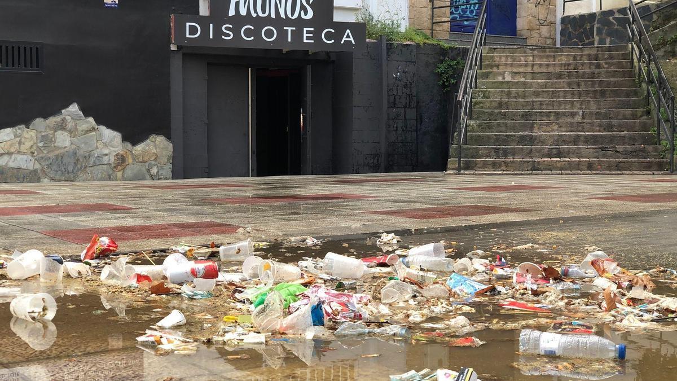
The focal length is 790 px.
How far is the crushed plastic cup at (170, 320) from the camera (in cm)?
301.2
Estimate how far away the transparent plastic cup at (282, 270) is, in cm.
390.2
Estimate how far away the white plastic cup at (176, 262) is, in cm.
408.6
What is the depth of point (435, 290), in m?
3.64
